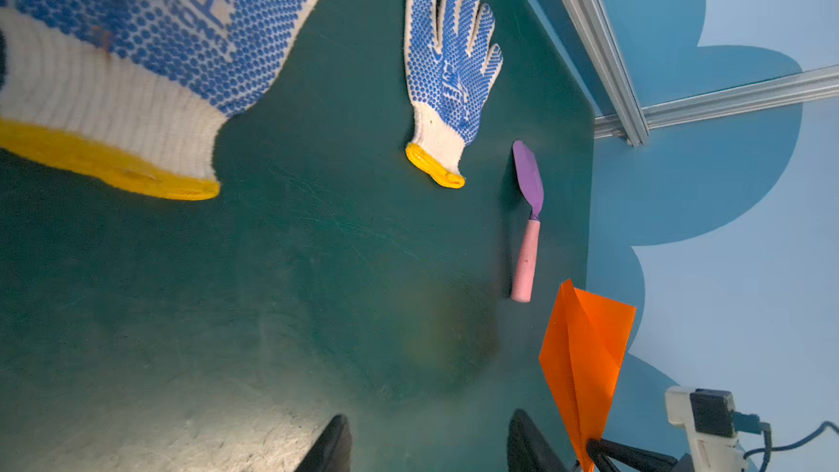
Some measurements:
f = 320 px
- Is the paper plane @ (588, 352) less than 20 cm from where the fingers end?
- No
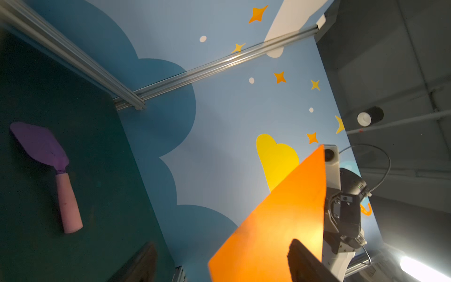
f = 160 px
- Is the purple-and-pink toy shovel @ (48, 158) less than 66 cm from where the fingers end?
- Yes
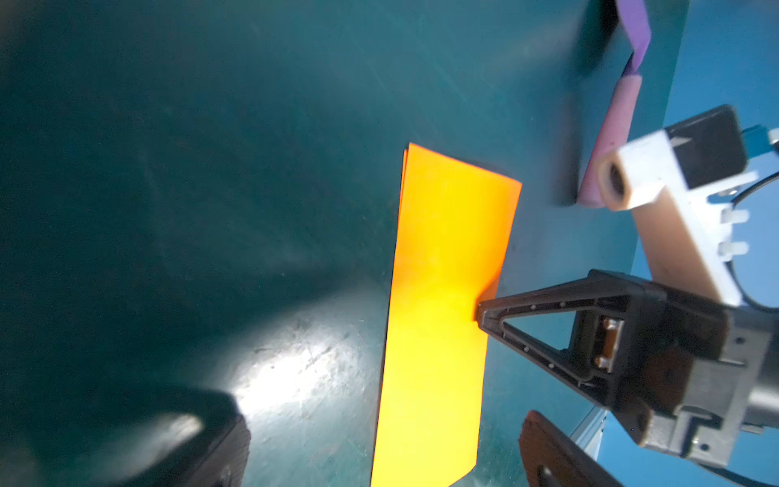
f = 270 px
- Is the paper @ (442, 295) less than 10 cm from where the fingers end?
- Yes
